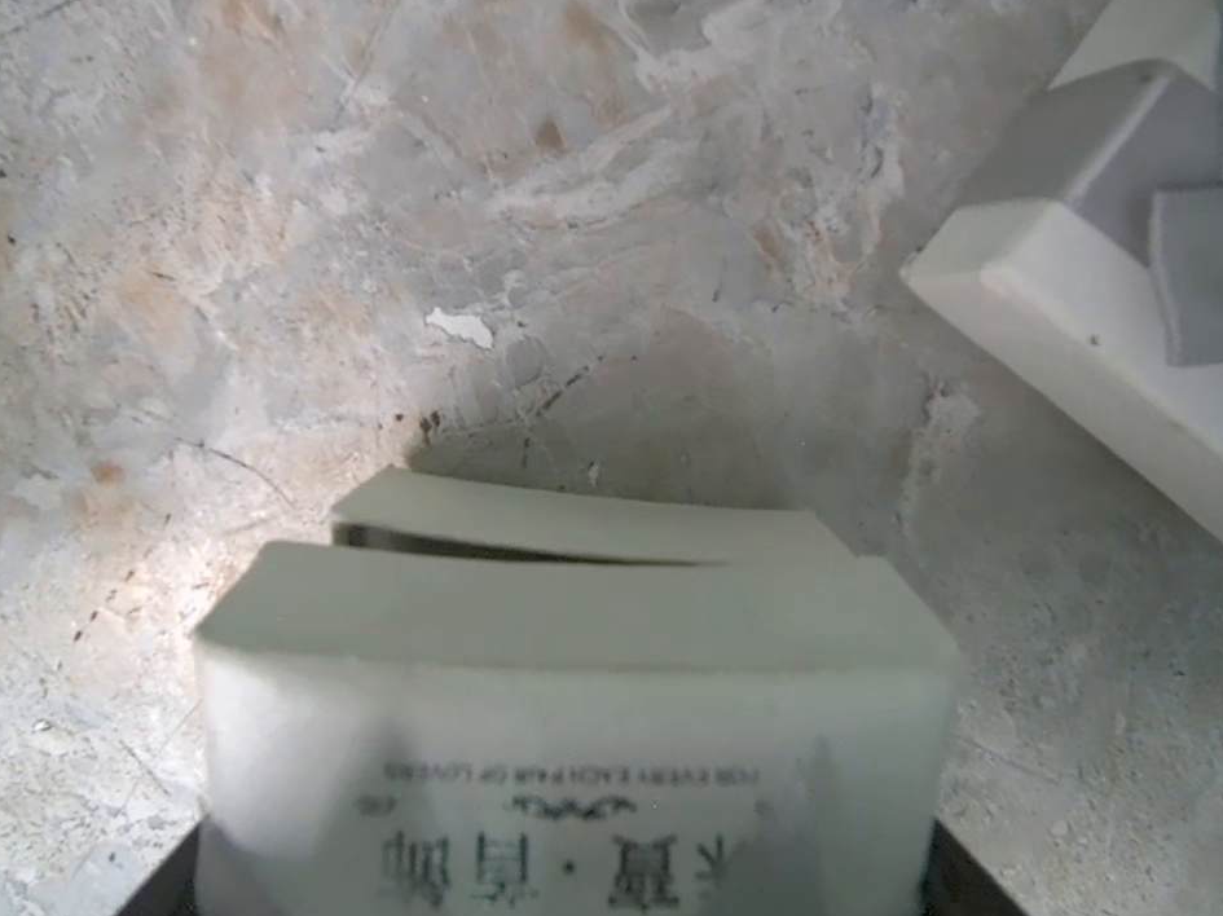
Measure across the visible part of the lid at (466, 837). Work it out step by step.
Physical size ≈ 6.7 cm
Opposite edges: (209, 831), (926, 850)
Size in pixels = √((926 − 209)² + (850 − 831)²) = 717 px
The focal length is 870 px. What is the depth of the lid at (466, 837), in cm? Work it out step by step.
Distance = focal length × physical size ÷ size in pixels = 870 × 6.7 ÷ 717 = 8.1 cm
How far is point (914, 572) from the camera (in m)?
0.151
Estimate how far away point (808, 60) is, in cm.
14.4
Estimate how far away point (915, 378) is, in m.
0.148
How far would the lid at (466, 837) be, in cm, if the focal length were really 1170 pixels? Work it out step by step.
Distance = focal length × physical size ÷ size in pixels = 1170 × 6.7 ÷ 717 = 10.9 cm
